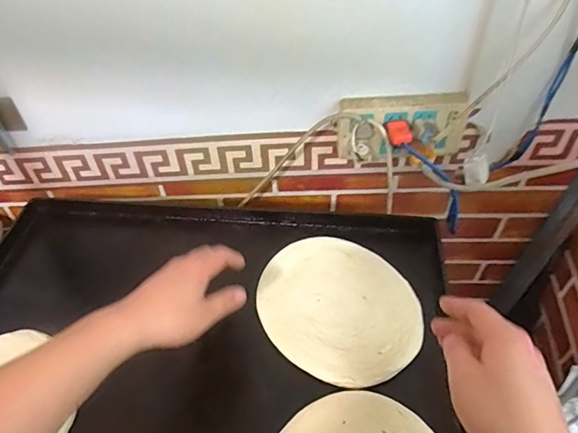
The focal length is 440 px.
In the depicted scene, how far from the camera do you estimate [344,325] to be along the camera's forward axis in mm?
568

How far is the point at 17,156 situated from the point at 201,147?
1.083ft

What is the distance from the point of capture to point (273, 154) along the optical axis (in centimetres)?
77.2

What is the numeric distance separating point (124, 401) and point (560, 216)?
80.1 centimetres

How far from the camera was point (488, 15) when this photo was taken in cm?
60.1

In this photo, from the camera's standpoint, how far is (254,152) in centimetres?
76.7

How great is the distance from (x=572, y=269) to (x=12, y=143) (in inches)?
40.93

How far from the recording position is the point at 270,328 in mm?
568

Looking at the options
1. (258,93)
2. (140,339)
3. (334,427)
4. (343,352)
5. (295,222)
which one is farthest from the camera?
(258,93)

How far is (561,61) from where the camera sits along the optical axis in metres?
0.652

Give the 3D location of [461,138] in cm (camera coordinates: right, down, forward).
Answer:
(27.1, -12.3, 72.7)

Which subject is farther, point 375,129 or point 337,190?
point 337,190

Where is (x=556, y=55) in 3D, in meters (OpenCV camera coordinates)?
(0.370, -0.224, 0.651)

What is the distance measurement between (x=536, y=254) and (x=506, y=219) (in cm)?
10.2

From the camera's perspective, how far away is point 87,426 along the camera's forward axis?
49.0 cm

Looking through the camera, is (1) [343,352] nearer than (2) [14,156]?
Yes

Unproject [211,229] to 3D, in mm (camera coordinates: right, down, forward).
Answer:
(-127, 21, 716)

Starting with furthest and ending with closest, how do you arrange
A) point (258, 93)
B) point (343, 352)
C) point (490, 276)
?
point (490, 276) → point (258, 93) → point (343, 352)

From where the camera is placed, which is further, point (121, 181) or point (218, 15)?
point (121, 181)

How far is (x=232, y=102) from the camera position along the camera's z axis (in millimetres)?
795

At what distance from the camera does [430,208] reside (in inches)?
32.93

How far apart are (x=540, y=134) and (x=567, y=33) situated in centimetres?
17.4

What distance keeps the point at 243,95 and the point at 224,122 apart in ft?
0.197
